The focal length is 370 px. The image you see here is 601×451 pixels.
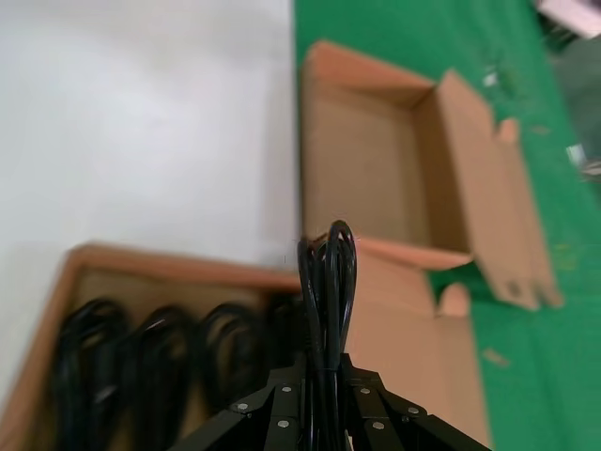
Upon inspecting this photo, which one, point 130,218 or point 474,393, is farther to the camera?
point 474,393

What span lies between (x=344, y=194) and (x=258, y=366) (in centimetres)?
21.5

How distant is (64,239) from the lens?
0.278m

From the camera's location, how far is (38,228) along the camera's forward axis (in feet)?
0.896

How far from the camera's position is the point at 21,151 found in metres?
0.286

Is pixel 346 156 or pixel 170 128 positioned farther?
pixel 346 156

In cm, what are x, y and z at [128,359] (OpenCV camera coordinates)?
(-11.6, 8.7, 24.2)

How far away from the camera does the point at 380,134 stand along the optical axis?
0.479 m

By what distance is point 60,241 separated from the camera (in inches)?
10.88

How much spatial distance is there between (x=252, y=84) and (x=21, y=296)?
0.980 ft

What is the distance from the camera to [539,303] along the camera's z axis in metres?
0.494

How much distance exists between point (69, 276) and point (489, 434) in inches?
16.69

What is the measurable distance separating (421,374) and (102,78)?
0.417 m

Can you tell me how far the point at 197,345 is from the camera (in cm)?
27.1

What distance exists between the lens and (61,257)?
10.75 inches

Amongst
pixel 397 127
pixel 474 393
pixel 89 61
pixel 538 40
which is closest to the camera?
pixel 89 61

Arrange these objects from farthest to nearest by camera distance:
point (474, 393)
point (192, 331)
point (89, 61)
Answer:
point (474, 393)
point (89, 61)
point (192, 331)

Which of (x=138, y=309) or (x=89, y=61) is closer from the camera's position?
(x=138, y=309)

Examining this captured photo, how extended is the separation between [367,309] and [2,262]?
28.6 cm

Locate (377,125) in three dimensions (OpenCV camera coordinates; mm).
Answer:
(99, -135, 483)

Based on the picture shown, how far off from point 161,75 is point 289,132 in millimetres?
143

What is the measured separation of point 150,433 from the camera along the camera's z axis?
234 mm

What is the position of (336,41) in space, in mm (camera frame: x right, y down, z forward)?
(47, -258, 507)
